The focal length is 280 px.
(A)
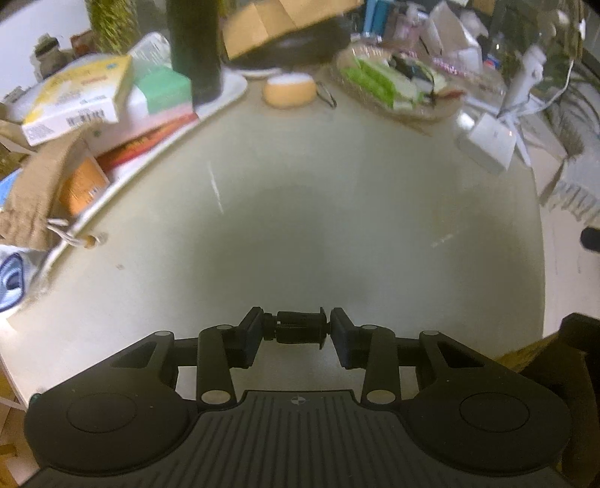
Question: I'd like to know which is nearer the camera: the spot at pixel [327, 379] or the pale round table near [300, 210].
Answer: the spot at pixel [327, 379]

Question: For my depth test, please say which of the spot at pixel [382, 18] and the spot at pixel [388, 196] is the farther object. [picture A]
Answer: the spot at pixel [382, 18]

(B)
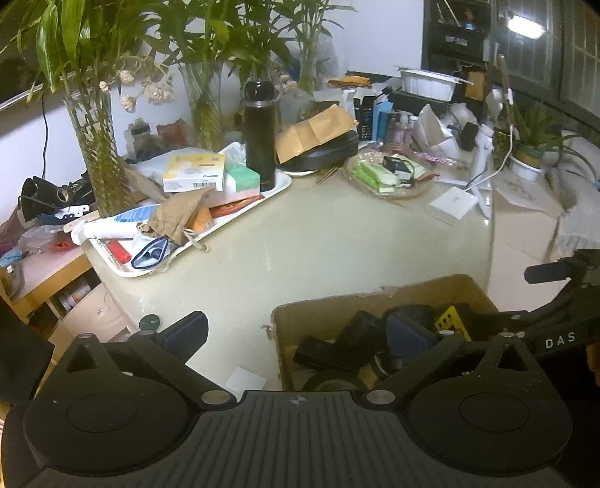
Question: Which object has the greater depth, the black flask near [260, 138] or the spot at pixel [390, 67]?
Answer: the spot at pixel [390, 67]

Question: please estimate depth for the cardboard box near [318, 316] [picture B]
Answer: around 0.278 m

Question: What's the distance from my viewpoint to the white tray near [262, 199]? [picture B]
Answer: around 0.545 m

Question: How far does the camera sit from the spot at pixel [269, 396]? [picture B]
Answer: around 0.061 m

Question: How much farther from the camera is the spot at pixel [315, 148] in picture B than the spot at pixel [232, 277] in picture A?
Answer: 0.421 m

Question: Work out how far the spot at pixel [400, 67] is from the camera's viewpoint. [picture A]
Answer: around 0.362 m

